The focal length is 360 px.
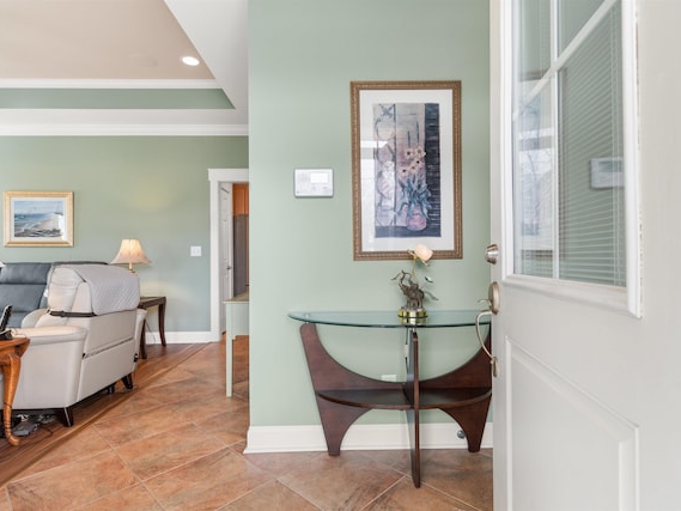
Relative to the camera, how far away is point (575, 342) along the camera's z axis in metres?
0.57

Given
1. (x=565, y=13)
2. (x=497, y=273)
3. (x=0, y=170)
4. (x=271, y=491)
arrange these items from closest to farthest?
1. (x=565, y=13)
2. (x=497, y=273)
3. (x=271, y=491)
4. (x=0, y=170)

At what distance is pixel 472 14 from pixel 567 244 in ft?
6.07

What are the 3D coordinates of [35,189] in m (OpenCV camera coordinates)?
(-3.77, -0.82, 4.41)

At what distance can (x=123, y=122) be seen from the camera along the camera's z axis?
4.30m

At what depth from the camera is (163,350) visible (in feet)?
13.5

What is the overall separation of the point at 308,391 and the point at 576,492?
1.54 m

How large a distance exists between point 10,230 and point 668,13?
5972mm

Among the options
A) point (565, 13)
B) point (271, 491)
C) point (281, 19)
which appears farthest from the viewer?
point (281, 19)

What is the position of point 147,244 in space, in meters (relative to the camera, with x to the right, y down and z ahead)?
(-2.40, -0.14, 4.44)

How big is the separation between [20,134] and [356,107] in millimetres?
4751

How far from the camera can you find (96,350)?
236 cm

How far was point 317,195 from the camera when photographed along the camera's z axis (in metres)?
1.96

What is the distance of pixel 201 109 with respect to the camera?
395 centimetres

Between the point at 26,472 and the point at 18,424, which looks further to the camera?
the point at 18,424

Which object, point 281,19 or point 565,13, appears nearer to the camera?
point 565,13

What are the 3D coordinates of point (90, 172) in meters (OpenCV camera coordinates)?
(-3.10, -1.02, 4.42)

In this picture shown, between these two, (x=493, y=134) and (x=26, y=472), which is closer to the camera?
(x=493, y=134)

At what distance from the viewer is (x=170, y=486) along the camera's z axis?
163 centimetres

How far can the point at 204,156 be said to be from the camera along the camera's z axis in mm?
4454

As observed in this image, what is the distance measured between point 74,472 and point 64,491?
0.51 feet

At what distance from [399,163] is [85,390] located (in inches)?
95.5

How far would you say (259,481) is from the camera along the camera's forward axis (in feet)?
5.46
